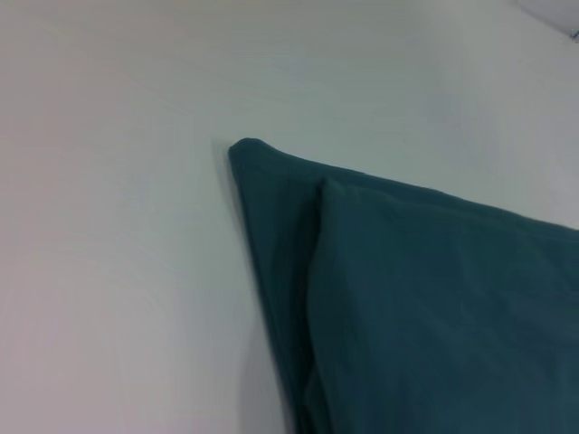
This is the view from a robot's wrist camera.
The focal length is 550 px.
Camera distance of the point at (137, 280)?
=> 25.0 cm
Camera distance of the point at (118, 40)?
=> 36.3 cm
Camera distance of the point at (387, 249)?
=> 35.3 cm
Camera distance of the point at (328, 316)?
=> 27.7 cm
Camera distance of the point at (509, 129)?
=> 60.9 cm
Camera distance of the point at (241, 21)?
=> 46.5 cm
